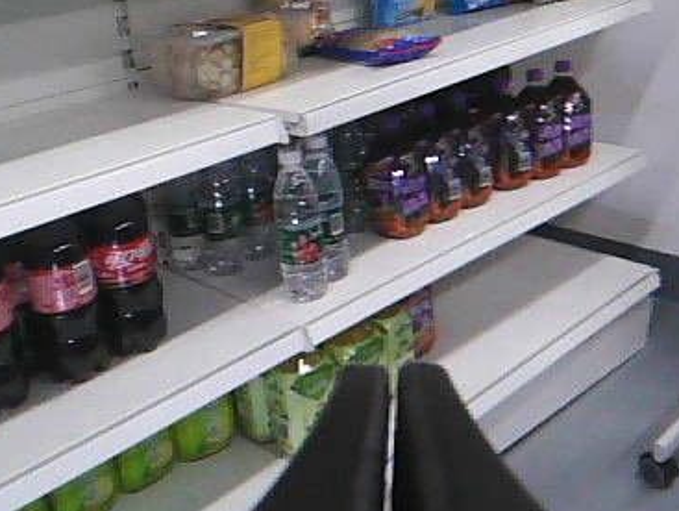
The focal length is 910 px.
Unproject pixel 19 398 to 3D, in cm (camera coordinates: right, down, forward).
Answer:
(-37.8, 16.8, 112.8)

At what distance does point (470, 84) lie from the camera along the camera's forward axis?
160.0cm

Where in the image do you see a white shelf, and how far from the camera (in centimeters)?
[82,426], 108.3 centimeters

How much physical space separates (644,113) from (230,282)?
1.05 metres

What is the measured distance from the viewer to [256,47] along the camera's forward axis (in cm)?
123.8

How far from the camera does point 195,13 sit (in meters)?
1.40

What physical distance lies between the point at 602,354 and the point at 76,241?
1.07 m

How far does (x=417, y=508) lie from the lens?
88 mm

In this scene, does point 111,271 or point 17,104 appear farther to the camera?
point 17,104

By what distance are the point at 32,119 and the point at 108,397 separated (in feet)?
1.25

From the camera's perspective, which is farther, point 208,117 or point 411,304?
point 411,304

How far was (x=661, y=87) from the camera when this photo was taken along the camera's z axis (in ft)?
6.22

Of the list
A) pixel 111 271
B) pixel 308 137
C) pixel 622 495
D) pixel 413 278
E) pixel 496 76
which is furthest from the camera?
pixel 496 76

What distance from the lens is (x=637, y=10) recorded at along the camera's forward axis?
1644 millimetres

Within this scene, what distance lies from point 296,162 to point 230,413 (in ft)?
1.40

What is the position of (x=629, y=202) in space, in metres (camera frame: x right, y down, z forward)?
(0.661, -0.120, 2.056)

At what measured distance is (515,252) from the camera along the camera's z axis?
1.96m

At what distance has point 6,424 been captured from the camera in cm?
109.8
